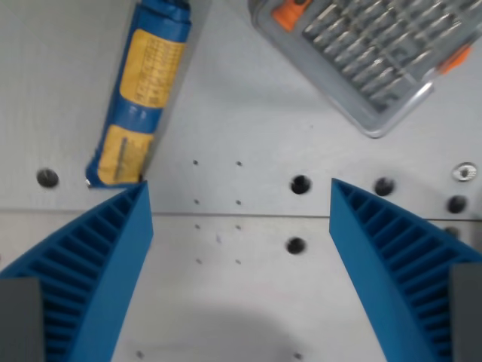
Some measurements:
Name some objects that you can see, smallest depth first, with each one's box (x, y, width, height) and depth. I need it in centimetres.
- blue yellow cylindrical tube: [86, 0, 105, 187]; 30.2 cm
- gray plastic organizer case: [249, 0, 233, 138]; 32.7 cm
- silver metal screw: [452, 162, 25, 20]; 38.2 cm

